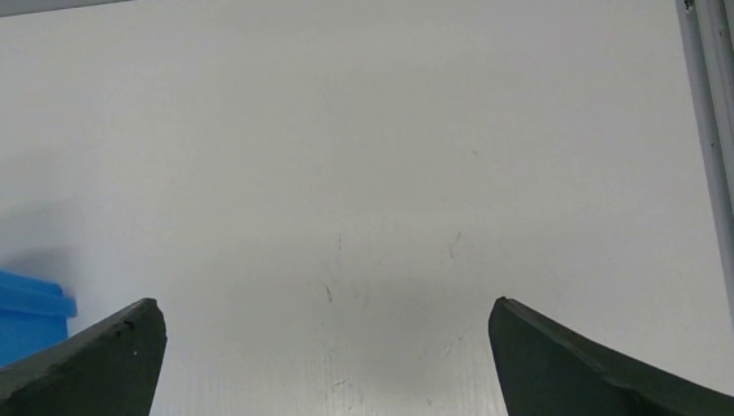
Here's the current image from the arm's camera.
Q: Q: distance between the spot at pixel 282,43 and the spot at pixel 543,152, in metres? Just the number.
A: 0.240
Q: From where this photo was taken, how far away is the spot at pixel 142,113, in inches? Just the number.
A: 19.4
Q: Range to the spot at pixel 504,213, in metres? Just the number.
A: 0.443
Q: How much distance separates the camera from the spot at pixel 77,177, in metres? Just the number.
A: 0.482
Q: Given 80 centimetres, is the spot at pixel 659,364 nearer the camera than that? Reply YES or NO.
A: YES
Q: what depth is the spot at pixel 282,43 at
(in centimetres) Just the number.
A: 49.8
